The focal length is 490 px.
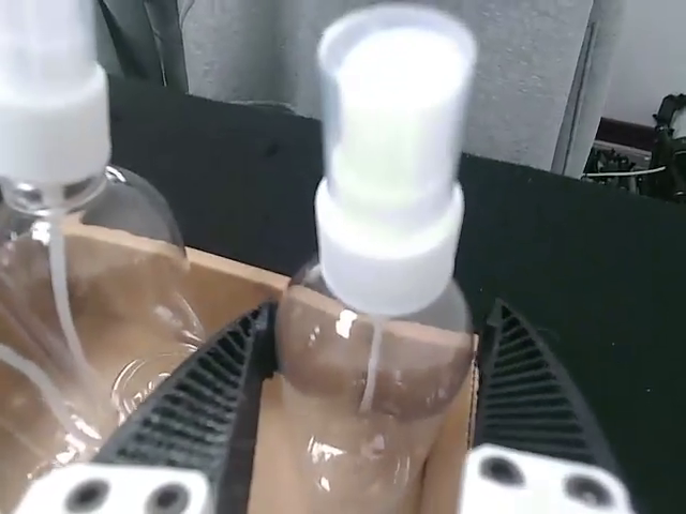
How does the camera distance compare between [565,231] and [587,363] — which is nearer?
[587,363]

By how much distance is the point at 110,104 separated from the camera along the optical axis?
0.31 m

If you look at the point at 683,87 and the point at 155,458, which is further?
the point at 683,87

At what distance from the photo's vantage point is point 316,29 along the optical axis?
0.47 meters

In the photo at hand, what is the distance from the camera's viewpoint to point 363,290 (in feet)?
0.29

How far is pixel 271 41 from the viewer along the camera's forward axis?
0.48 meters

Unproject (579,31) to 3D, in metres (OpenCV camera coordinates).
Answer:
(0.218, -0.199, 0.441)

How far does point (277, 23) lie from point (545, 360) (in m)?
0.45

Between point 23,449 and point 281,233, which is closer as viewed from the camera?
point 23,449

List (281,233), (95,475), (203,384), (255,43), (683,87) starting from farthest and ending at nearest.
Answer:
1. (683,87)
2. (255,43)
3. (281,233)
4. (203,384)
5. (95,475)

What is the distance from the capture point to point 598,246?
228 millimetres

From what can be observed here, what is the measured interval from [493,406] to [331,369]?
3.3cm

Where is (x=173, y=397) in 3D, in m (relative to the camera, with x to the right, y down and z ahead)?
(-0.031, 0.028, 0.093)

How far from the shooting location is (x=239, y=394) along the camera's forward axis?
0.10 meters

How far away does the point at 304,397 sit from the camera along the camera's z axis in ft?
0.37

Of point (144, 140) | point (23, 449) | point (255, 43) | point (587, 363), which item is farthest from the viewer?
point (255, 43)

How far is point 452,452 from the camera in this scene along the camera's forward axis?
0.13 metres

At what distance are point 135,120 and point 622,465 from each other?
0.30m

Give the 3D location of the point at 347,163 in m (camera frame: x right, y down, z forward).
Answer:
(0.002, -0.014, 0.076)

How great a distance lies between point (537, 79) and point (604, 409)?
387 mm

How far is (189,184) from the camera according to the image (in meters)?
0.26

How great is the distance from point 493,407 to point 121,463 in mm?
65

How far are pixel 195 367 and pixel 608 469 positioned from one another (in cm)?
7.6
